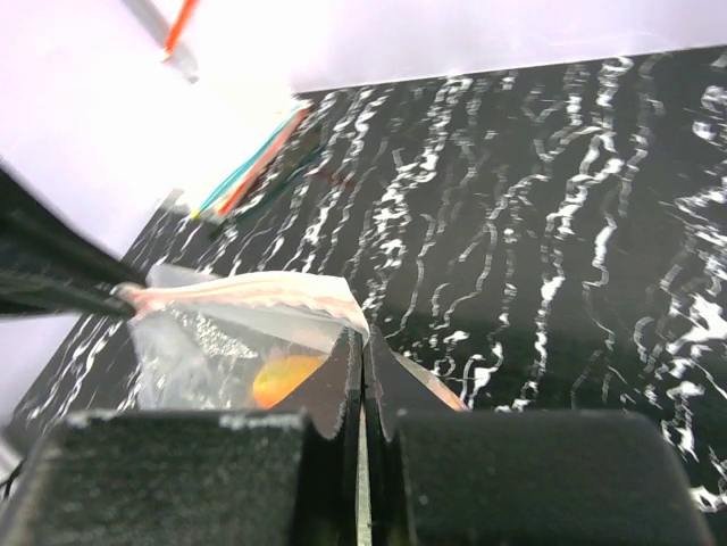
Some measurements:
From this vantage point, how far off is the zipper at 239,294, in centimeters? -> 18.8 cm
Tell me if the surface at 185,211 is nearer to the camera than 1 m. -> Yes
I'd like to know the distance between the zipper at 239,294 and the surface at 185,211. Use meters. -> 0.669 m
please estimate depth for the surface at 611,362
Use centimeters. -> 37.3 cm
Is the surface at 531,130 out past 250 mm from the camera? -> Yes
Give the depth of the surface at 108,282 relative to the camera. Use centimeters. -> 21.8 cm
